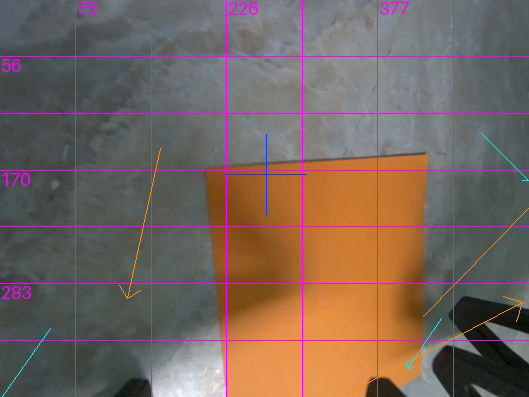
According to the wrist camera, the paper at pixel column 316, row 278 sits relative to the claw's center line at 1 centimetre up.
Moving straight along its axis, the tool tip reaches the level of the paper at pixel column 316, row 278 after 5 centimetres.
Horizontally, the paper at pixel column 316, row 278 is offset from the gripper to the right.
